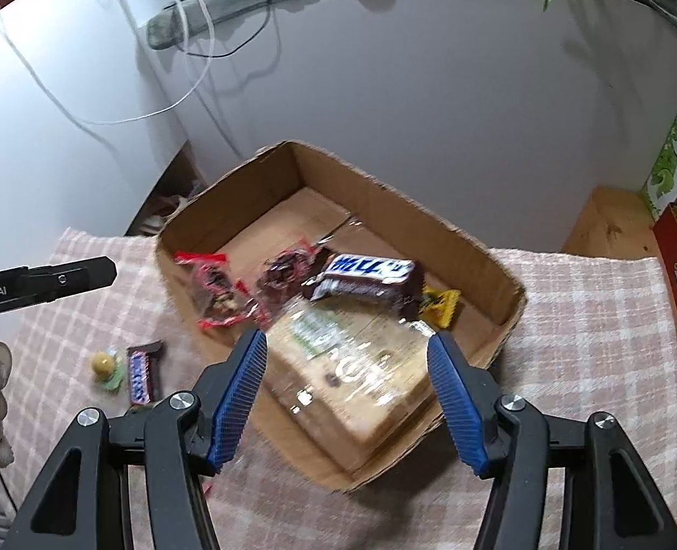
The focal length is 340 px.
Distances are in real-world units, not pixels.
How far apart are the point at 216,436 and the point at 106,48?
713 mm

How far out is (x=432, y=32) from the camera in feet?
1.364

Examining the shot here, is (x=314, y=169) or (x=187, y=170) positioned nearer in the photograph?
(x=314, y=169)

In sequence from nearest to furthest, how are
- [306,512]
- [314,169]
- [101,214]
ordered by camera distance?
1. [306,512]
2. [314,169]
3. [101,214]

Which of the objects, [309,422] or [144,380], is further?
[144,380]

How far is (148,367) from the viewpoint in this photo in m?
0.255

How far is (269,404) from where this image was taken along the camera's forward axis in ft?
0.703

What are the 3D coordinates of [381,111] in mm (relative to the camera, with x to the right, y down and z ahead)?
(81, -307, 574)

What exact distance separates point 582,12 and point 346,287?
564 millimetres

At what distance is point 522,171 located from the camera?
610 millimetres

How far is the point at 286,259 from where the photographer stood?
10.26 inches

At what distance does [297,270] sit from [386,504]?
0.186 metres

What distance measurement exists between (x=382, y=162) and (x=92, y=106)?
60.8 cm

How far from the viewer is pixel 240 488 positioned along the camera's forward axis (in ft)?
0.679

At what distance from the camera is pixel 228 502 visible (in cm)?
20.1

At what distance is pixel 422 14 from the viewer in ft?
1.288

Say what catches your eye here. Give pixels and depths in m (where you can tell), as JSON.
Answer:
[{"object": "round sweet", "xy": [103, 362], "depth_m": 0.265}, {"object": "blue-labelled chocolate bar", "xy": [369, 277], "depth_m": 0.208}, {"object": "small yellow packet", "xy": [443, 307], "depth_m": 0.231}, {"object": "cardboard box", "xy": [500, 269], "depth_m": 0.196}, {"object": "large clear-wrapped pack", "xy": [353, 375]}]

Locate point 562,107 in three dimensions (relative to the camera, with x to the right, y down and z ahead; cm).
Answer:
(41.2, -29.9, 45.5)
